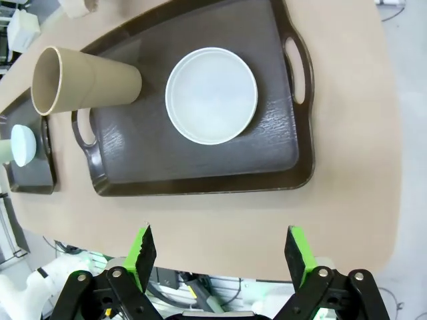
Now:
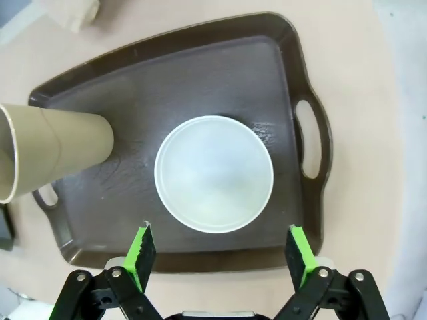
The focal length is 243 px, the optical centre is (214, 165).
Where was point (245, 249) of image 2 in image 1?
[246, 175]
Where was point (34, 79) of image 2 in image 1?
[80, 45]
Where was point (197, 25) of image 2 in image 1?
out of view
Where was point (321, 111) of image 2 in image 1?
[301, 42]
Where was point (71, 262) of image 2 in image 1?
[100, 193]
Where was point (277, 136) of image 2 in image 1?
[271, 70]
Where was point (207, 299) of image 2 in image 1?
[214, 230]
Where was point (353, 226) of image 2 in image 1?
[350, 158]
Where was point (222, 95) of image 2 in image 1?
[225, 40]
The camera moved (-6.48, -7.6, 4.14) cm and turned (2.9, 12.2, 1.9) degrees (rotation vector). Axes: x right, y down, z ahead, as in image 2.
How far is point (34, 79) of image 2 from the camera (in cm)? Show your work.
Match in image 1: (80, 45)
Lens distortion: too large to triangulate
Depth ~ 31.1 cm
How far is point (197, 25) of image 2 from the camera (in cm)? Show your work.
Match in image 1: out of view, so can't triangulate
Depth ~ 23.1 cm
